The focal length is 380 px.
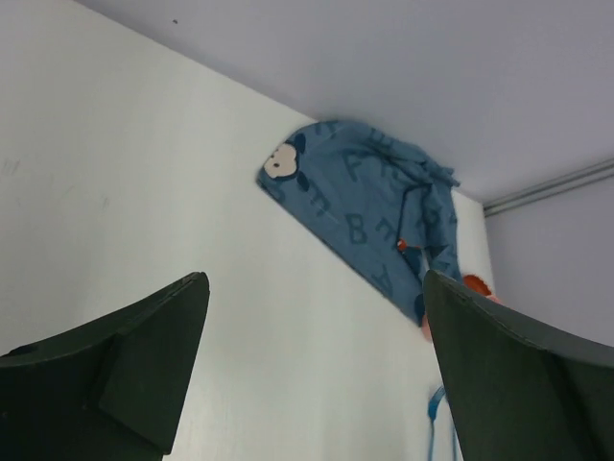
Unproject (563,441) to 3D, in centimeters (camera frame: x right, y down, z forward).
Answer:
(4.5, 3.8, 6.7)

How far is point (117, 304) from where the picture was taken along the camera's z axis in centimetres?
39.8

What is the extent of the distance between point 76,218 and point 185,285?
346 millimetres

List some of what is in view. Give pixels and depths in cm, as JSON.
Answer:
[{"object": "blue utensil", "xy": [433, 409], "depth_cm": 64.6}, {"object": "mat", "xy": [369, 216], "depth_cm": 68.7}, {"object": "table", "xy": [144, 192], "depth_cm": 45.0}]

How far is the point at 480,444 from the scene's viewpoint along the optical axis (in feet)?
0.318

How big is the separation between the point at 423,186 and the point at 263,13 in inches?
17.72

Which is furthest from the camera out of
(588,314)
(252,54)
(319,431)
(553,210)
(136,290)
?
(553,210)

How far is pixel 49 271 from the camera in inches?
14.56

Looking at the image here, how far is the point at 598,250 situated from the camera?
2.605ft

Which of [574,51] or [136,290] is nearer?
[136,290]

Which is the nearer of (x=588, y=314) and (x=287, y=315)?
(x=287, y=315)

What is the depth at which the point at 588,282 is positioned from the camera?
2.608ft

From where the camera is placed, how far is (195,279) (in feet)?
0.437

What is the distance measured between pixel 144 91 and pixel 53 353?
496mm

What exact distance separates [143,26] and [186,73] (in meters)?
0.079

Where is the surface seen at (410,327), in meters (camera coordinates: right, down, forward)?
(0.176, 0.171, 0.670)

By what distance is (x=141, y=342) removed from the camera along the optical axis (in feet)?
0.307

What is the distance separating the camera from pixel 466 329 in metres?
0.105
